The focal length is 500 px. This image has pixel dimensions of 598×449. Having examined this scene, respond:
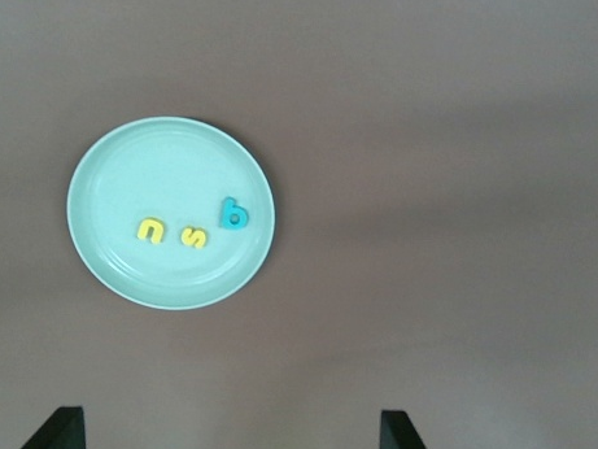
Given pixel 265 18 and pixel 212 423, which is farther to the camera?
pixel 212 423

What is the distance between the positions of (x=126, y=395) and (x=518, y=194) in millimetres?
491

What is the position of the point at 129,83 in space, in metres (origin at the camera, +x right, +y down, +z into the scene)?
(-0.156, -0.129, 0.456)

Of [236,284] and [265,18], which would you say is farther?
[236,284]

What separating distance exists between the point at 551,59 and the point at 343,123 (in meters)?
0.205

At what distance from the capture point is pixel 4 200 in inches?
18.88

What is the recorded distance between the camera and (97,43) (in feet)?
1.445

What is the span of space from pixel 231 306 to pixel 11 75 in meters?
0.311

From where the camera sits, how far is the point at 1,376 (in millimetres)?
547

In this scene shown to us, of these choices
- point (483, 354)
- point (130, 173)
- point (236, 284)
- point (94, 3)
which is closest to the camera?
point (94, 3)

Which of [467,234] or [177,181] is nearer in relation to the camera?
[177,181]

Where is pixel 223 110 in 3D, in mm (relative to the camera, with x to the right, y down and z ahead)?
(-71, -107, 474)

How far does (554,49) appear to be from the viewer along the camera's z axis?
487 mm

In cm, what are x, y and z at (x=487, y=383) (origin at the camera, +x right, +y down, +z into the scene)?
(22.9, 19.4, 61.7)

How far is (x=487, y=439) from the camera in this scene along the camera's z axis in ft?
2.136

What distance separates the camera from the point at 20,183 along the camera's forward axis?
47.6cm

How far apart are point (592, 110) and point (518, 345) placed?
0.273m

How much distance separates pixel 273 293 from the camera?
1.793 ft

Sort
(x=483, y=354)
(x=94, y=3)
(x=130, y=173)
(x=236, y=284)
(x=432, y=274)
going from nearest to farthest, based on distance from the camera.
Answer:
(x=94, y=3)
(x=130, y=173)
(x=236, y=284)
(x=432, y=274)
(x=483, y=354)

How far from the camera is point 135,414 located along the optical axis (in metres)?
0.585

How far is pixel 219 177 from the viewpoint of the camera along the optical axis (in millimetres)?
492

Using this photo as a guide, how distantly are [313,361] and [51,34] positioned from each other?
0.430 meters

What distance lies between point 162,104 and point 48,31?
0.115 meters
